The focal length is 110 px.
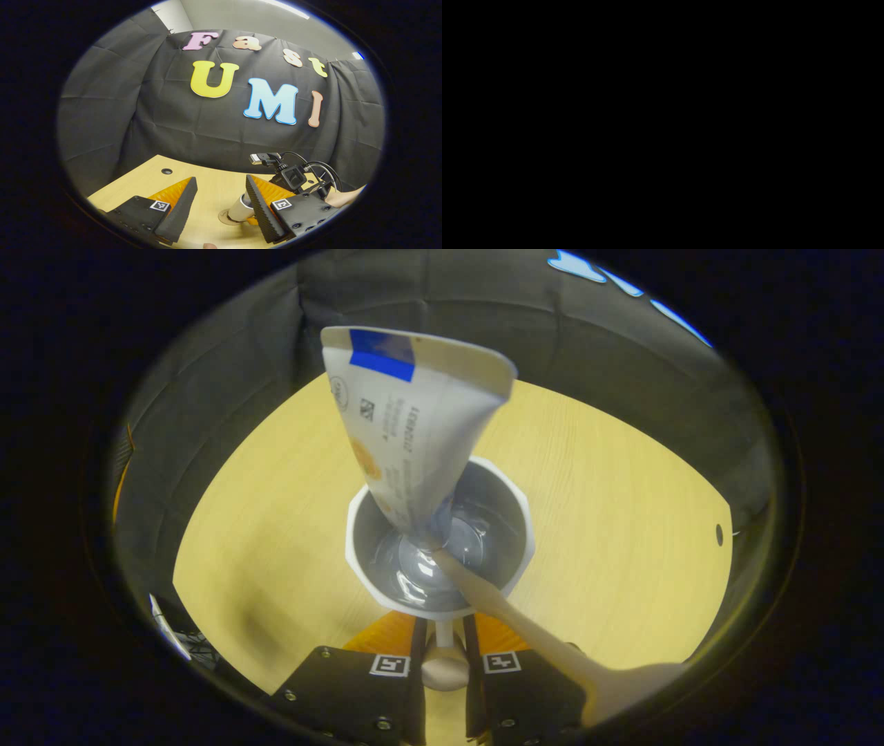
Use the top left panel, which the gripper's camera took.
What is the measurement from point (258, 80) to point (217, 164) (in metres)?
0.81

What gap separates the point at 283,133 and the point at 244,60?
2.480ft

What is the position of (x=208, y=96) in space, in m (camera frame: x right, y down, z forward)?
(-0.095, -0.266, 0.795)

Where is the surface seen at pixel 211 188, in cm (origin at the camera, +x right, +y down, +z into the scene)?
(-4.9, 33.2, 45.6)

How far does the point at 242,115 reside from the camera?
778 millimetres

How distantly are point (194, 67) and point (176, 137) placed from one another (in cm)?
68.1

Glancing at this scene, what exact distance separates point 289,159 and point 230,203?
0.67 meters

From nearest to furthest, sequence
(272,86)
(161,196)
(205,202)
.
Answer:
(161,196) → (205,202) → (272,86)

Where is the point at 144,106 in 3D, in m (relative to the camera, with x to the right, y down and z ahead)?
(-0.712, -0.223, 0.831)

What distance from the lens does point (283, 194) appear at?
80mm

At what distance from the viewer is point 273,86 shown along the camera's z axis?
0.75 meters

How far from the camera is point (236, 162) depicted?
792 millimetres

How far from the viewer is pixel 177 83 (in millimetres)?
804

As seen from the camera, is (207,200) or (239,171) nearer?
(207,200)

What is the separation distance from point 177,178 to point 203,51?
1140mm

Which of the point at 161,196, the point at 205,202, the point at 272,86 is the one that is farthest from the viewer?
the point at 272,86

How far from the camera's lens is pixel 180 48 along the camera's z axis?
2.571 ft

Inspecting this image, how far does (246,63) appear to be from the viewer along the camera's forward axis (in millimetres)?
756

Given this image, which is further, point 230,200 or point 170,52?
point 170,52

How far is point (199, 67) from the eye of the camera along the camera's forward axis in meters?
0.79

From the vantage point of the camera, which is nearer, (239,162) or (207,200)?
(207,200)

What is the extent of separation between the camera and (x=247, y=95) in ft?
2.52

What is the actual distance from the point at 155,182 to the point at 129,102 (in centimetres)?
83.1
